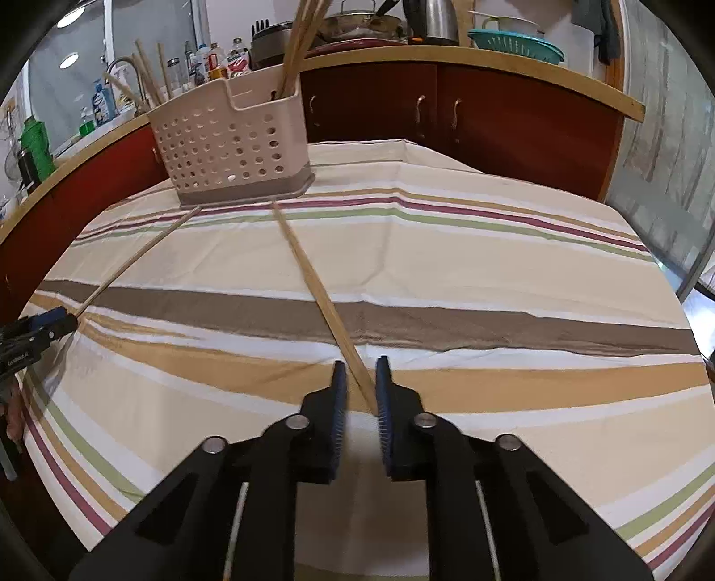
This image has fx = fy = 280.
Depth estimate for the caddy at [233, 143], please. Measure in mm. It's about 219 mm away.
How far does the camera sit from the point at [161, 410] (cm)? Somewhere near 11.9 cm.
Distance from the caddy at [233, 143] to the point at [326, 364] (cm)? Best guess: 23.3 cm.
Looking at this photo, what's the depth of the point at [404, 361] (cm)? It's 13.3 cm away.
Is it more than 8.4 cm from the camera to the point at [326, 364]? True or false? True
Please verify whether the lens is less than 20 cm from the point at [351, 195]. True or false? False
